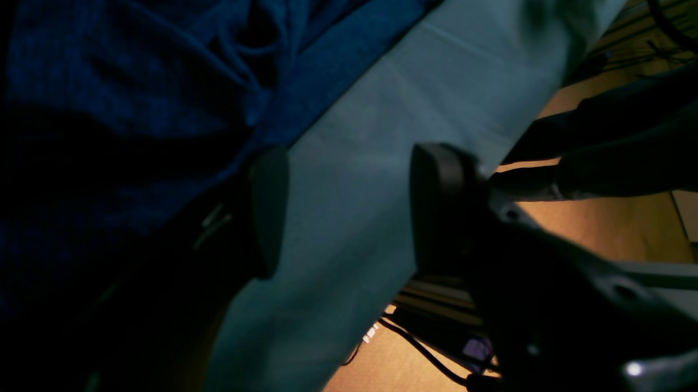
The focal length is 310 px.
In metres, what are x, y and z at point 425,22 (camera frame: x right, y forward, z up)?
(0.055, 0.220, 0.125)

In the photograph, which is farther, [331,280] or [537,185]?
[537,185]

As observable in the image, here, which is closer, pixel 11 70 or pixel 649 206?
pixel 11 70

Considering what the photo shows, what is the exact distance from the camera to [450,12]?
23.3 centimetres

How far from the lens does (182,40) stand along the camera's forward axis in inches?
5.08

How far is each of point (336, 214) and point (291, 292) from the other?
0.047m

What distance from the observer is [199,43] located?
132 millimetres

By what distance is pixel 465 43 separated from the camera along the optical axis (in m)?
0.238

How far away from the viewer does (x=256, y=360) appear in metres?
0.151

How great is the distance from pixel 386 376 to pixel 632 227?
190.1 centimetres

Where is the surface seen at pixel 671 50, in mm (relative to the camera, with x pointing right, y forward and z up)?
(706, 643, 319)

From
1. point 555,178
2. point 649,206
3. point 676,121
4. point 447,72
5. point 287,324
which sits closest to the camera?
point 287,324

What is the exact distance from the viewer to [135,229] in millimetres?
128

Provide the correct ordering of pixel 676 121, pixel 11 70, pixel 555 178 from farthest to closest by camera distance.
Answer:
pixel 555 178
pixel 676 121
pixel 11 70

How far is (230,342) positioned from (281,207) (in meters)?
0.080

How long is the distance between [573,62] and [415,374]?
107.7 centimetres

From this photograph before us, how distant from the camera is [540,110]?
27.5 cm

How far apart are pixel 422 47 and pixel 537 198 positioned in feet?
3.329

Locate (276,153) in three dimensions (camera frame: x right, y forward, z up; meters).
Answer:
(-0.025, 0.109, 0.015)

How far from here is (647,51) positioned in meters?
0.676

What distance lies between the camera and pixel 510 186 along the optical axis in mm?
1106

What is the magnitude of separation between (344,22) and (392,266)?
0.479 ft

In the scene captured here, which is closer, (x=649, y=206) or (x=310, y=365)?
(x=310, y=365)
